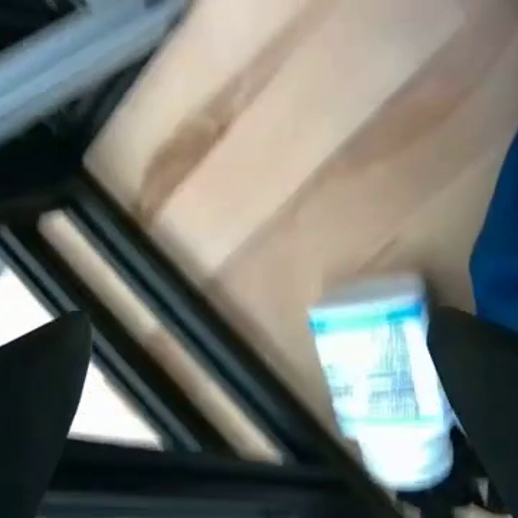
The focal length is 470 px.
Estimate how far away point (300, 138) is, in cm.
23.1
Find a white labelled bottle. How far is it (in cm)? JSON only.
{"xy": [382, 392], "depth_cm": 20.3}
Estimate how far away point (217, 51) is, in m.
0.234
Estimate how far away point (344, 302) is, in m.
0.212
